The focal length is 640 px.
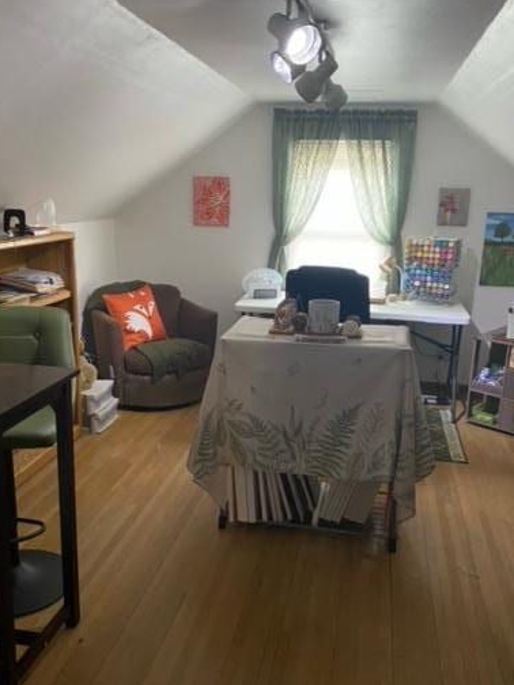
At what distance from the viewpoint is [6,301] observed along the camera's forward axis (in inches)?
131

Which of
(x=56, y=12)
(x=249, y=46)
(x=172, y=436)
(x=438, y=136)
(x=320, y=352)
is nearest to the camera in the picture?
(x=56, y=12)

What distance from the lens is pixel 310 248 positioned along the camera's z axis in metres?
5.28

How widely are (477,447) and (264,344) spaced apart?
2.02 meters

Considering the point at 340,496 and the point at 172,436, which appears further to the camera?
the point at 172,436

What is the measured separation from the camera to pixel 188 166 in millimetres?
5266

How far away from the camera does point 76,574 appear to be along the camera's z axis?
2.20 meters

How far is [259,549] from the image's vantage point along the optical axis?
2782 millimetres

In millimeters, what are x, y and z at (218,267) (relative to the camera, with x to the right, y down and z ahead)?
(-322, -625, 5372)

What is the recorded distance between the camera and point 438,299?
15.5 feet

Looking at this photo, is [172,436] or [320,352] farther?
[172,436]

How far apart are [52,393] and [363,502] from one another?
1554 millimetres

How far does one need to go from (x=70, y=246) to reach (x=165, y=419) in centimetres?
132

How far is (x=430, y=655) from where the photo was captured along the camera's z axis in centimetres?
216

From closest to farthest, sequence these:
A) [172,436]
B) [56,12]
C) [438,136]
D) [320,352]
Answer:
[56,12] < [320,352] < [172,436] < [438,136]

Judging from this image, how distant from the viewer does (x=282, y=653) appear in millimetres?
2145

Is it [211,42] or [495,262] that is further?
[495,262]

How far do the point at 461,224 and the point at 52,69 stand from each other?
11.0 ft

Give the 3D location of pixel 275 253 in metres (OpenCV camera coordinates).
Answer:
(0.15, -0.72, 5.23)

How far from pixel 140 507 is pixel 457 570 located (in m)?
1.49

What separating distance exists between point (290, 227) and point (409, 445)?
2918 mm

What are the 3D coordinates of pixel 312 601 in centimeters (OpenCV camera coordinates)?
(21, 99, 243)

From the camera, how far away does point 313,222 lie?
206 inches
